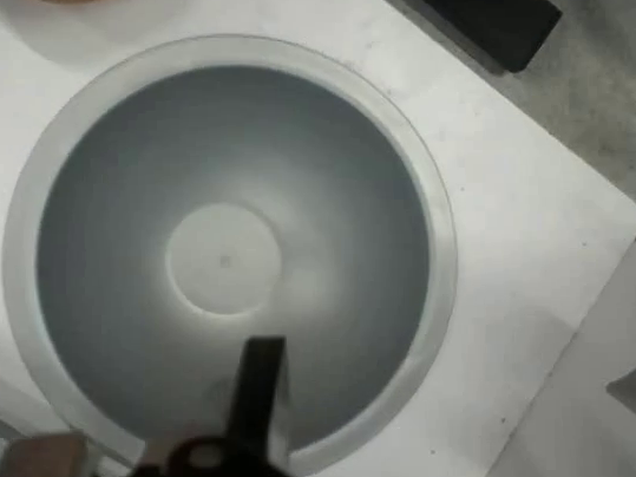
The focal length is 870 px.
1. If I drew a straight line from point (376,354) to point (257,313), how long would it be? [inches]
2.1 in
2. Estimate depth: point (257,430). [inches]
4.9 in
3. Please report the distance between the lens and point (427,85). [inches]
13.4 in
4. What distance separates point (257,430) from point (427,85)? [inches]
9.4 in
5. How far would I have to move to get from point (561,273) to point (247,134) in a straight line? [inches]
5.5 in
